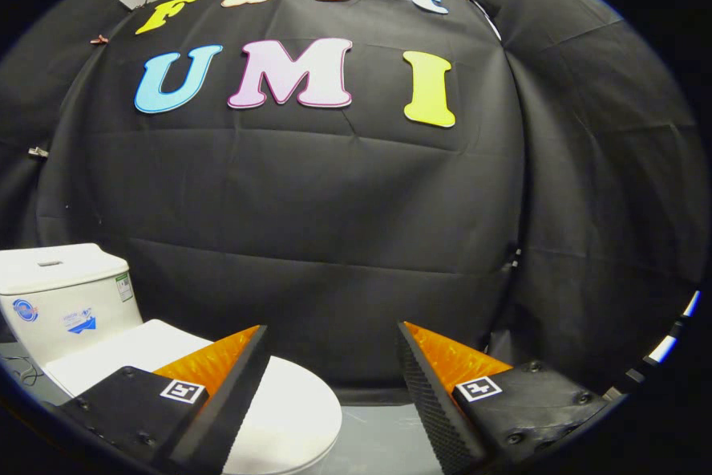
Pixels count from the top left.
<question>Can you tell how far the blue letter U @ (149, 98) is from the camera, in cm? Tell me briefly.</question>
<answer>The distance from the camera to the blue letter U @ (149, 98) is 64 cm.</answer>
